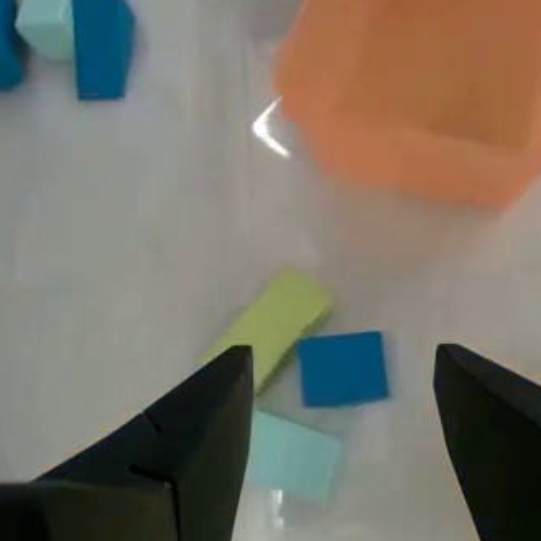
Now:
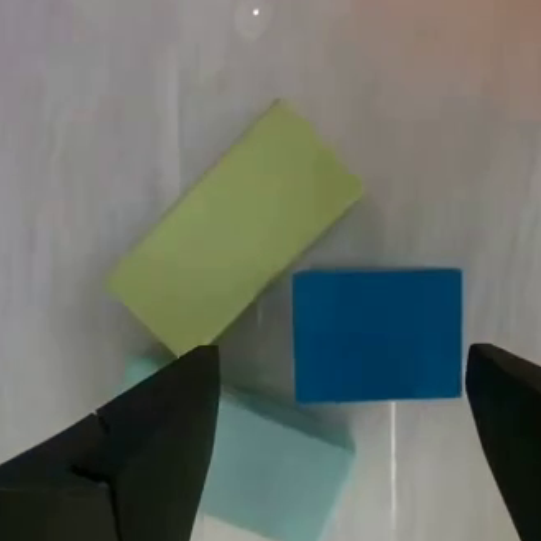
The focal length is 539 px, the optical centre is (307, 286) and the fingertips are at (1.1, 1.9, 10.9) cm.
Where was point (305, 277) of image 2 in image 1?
[304, 341]
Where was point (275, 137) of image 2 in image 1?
[291, 279]
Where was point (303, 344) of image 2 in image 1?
[308, 374]
